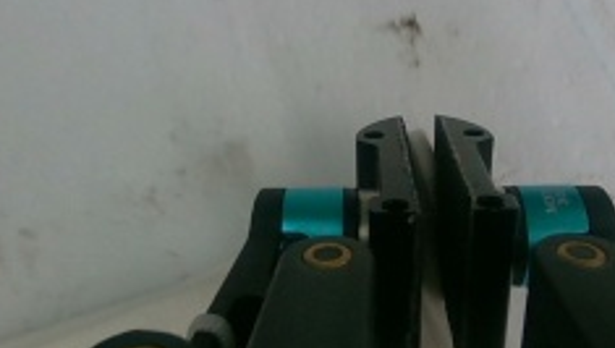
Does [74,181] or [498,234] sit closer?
[498,234]

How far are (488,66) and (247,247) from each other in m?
0.075

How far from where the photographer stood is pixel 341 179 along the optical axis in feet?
0.396

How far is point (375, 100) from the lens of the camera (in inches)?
4.98

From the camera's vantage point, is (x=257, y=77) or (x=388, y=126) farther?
(x=257, y=77)

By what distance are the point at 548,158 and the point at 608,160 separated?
0.014 m

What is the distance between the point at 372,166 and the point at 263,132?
1.37 inches

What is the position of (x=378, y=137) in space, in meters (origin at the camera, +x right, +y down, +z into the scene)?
(0.013, -0.007, 0.102)

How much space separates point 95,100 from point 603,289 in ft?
0.349

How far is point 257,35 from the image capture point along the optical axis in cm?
13.1

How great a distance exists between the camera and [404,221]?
0.263ft

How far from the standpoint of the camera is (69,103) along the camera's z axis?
0.417 ft

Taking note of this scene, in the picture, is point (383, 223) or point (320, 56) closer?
point (383, 223)

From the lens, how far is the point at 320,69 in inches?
5.07

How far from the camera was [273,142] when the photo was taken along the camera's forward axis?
0.408 feet

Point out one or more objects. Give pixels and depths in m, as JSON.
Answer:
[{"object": "stained board", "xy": [202, 17], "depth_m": 0.133}]

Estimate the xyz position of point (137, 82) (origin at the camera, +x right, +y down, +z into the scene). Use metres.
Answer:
(-0.037, -0.020, 0.128)

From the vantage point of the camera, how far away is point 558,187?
8.7 centimetres
